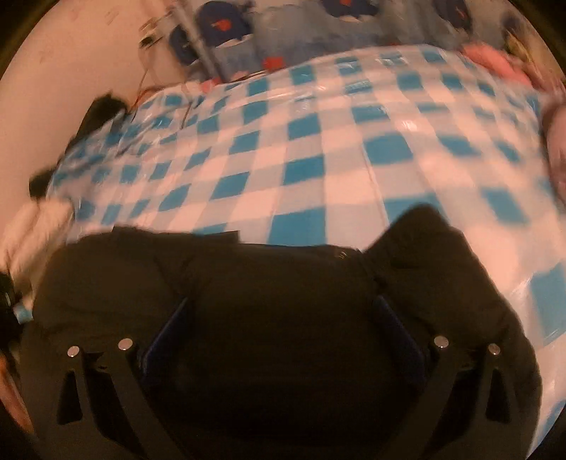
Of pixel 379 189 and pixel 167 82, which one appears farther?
pixel 167 82

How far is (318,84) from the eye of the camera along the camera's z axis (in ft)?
1.276

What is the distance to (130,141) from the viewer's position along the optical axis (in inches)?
18.59

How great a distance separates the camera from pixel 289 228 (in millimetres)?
217

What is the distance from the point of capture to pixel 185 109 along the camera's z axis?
53.9 cm

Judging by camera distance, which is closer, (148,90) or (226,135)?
(226,135)

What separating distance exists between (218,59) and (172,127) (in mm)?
353

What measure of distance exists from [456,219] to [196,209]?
325mm

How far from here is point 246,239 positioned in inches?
8.97

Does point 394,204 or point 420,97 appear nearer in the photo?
point 394,204

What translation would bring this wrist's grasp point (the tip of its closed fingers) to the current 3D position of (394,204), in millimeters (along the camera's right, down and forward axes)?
(105, -68, 60)

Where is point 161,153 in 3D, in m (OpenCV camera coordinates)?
(-0.306, -0.211, 0.458)

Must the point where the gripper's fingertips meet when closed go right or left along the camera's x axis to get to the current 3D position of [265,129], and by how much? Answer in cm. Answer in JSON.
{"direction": "left", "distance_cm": 3.5}

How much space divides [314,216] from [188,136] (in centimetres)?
41.0

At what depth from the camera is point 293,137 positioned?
0.334m

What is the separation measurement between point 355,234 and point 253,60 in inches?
32.57

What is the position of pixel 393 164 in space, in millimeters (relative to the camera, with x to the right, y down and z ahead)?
(127, -84, 220)

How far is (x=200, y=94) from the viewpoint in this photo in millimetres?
570

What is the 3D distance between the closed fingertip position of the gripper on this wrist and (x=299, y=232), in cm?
9.2

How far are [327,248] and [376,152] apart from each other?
15.7 centimetres

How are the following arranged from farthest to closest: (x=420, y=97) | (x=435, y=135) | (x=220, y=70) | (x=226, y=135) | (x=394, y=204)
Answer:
1. (x=220, y=70)
2. (x=226, y=135)
3. (x=420, y=97)
4. (x=435, y=135)
5. (x=394, y=204)

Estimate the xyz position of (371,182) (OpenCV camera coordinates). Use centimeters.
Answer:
(9.4, -5.9, 21.7)

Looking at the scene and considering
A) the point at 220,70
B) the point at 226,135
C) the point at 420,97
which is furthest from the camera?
the point at 220,70

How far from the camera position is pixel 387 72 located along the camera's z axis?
0.327m

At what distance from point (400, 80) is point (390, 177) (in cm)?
29.2

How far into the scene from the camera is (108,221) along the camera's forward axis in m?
0.385
